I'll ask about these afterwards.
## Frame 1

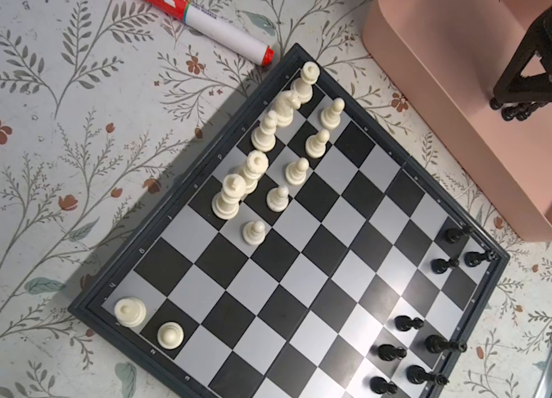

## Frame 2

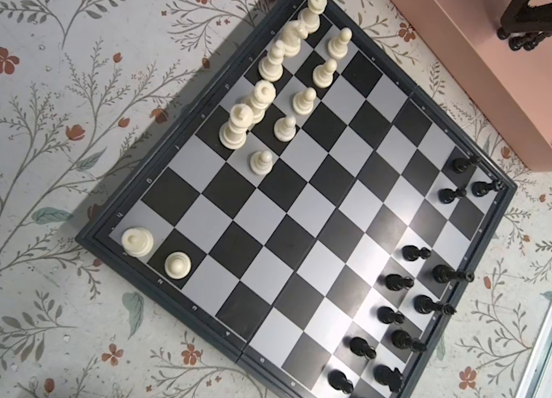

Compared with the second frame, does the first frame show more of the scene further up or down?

up

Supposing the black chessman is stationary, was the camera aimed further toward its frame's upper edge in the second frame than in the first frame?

no

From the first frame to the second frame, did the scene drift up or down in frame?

up

